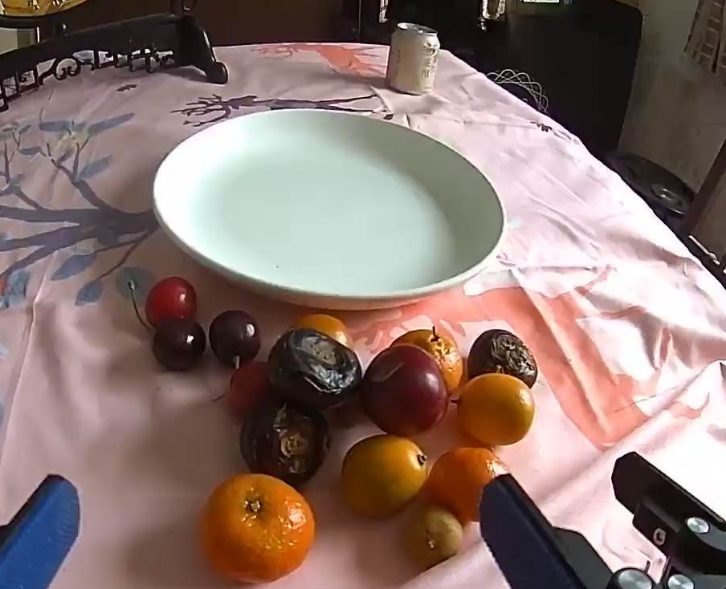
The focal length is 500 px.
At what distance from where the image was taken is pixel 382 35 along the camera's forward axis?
120.5 centimetres

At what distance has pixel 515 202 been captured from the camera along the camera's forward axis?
0.427 m

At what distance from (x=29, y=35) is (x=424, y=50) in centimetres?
106.3

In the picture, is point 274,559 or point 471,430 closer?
point 274,559

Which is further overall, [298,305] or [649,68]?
[649,68]

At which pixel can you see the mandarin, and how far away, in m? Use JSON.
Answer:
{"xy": [258, 526], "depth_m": 0.162}

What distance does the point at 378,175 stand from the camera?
42.0 centimetres

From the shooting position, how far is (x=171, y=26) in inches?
22.08

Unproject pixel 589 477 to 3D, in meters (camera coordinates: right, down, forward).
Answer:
(0.115, 0.085, 0.213)

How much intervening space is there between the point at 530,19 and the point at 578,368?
1.323m

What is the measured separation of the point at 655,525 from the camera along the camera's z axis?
4.58 inches

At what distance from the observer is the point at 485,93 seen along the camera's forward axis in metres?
0.652

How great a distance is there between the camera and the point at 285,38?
1.184 metres

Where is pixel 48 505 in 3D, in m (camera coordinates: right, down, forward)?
(-0.065, 0.044, 0.081)

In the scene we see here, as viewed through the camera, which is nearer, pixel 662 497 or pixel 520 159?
pixel 662 497

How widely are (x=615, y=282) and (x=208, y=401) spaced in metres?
0.318

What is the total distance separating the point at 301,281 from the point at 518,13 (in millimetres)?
1323

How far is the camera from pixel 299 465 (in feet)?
0.660
